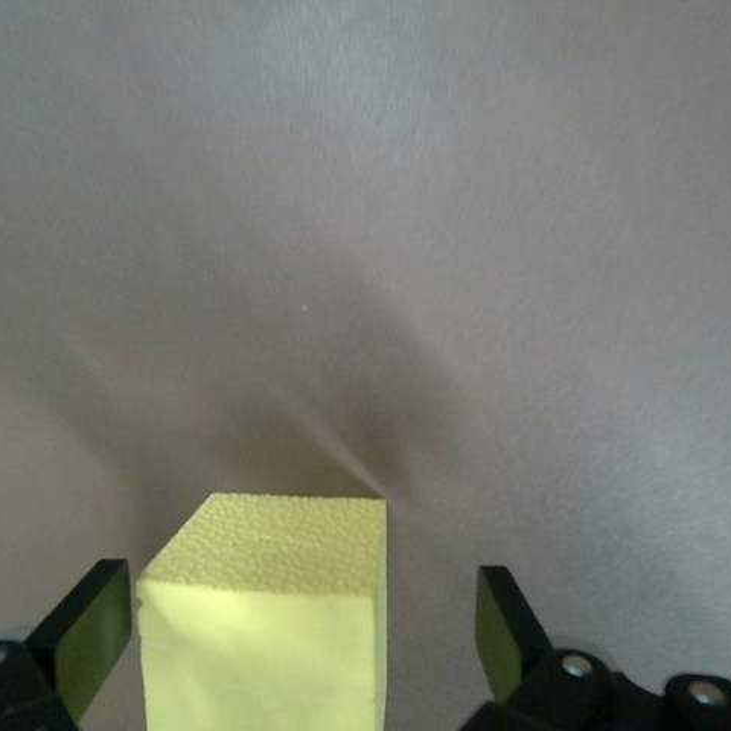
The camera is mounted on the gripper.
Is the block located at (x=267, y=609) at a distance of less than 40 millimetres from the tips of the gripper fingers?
Yes

